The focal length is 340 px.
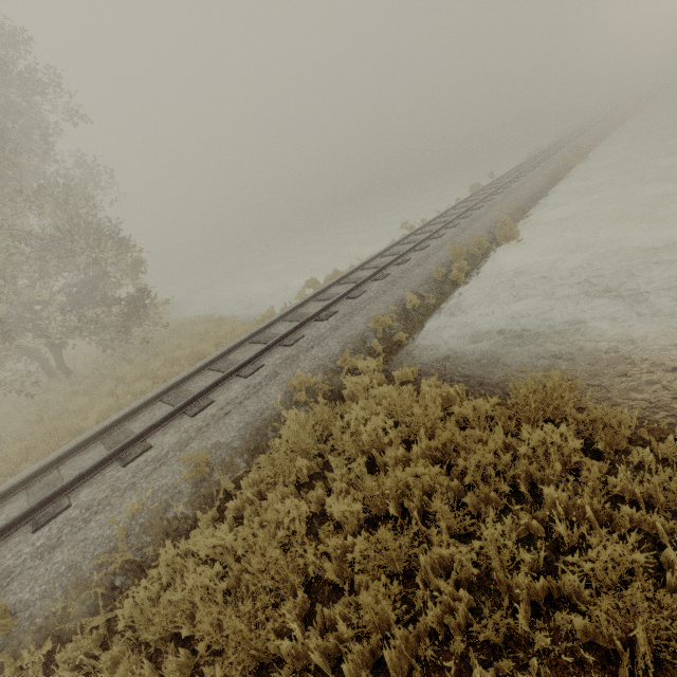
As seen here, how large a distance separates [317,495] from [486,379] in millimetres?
3469

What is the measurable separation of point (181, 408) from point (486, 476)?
19.6 feet

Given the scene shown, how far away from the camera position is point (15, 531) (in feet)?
18.0

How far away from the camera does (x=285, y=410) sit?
19.9 feet

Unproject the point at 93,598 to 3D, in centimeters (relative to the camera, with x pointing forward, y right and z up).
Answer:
(430, -311, -330)

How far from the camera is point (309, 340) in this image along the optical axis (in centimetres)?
863

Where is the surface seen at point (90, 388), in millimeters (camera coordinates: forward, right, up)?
(12555, -9200, -1864)

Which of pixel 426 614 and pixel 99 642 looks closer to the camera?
pixel 426 614

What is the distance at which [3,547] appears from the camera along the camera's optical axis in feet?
17.1

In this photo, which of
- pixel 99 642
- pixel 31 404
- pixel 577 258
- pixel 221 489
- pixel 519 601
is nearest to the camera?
pixel 519 601

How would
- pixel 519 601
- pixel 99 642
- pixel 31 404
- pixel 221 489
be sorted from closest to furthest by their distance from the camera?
pixel 519 601 < pixel 99 642 < pixel 221 489 < pixel 31 404

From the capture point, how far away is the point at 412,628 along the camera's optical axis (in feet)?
9.24

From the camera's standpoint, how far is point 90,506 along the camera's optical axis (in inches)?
216

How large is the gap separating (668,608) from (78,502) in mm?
7407

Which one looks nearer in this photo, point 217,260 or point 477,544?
point 477,544

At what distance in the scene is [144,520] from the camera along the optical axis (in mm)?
4992

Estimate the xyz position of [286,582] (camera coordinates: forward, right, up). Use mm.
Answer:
(3648, -564, -2628)

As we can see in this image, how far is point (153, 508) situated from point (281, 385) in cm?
304

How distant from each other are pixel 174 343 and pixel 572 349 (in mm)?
13361

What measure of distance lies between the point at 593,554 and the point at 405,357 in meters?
5.23

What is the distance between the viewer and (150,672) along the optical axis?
334cm

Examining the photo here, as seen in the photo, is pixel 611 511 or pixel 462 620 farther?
pixel 611 511

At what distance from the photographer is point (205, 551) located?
4.11 m
